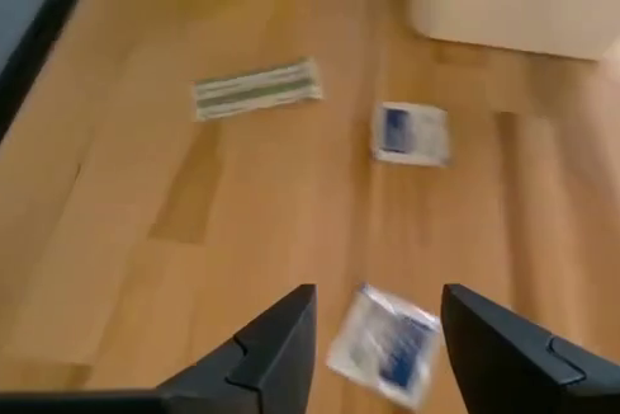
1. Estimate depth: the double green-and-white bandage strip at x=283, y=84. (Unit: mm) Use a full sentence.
The distance from the camera to the double green-and-white bandage strip at x=283, y=84 is 290mm.
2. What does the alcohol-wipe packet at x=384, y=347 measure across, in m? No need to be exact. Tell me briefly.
The alcohol-wipe packet at x=384, y=347 is approximately 0.05m in width.
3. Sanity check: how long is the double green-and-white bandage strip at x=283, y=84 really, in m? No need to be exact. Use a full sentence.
The true length of the double green-and-white bandage strip at x=283, y=84, not its pixel size, is 0.09m.
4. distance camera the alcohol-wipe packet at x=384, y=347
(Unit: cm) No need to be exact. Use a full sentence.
The distance from the camera to the alcohol-wipe packet at x=384, y=347 is 22cm.
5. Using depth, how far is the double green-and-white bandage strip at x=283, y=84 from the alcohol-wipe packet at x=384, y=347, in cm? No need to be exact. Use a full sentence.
A string stretched from the double green-and-white bandage strip at x=283, y=84 to the alcohol-wipe packet at x=384, y=347 would measure 19cm.
